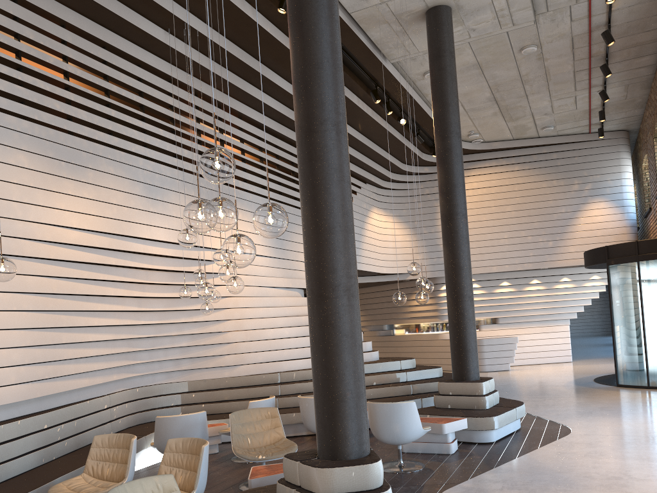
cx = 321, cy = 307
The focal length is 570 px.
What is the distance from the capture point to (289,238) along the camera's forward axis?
10683 millimetres

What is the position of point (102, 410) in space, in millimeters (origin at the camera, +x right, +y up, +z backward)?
(-2806, -1316, -7248)

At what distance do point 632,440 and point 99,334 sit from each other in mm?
6530

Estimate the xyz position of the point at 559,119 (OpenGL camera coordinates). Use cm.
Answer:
(574, 453, -1365)

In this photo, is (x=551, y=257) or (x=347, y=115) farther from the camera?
(x=551, y=257)

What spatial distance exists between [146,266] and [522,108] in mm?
9507

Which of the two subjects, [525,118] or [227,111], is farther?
[525,118]

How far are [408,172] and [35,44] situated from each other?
10842mm

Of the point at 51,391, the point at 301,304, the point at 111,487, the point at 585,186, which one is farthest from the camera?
the point at 585,186

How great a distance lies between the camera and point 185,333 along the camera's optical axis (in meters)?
8.45

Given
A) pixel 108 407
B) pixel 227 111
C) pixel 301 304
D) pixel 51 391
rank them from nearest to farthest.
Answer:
pixel 51 391 < pixel 108 407 < pixel 227 111 < pixel 301 304

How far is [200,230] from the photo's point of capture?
2762 millimetres

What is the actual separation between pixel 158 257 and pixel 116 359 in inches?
57.7

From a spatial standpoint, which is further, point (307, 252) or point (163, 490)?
point (307, 252)

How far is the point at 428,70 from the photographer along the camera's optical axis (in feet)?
34.1

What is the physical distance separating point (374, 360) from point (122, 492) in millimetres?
7041

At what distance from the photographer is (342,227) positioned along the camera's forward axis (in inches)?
154

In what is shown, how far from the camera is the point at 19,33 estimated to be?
5.87 m

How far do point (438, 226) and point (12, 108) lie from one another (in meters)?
12.0

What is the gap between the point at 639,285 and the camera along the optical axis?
10.6 metres

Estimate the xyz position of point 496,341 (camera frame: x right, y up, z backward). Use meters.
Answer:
(4.77, -0.92, -15.49)

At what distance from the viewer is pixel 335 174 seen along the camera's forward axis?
3918 mm

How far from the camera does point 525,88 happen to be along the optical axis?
11.6 metres
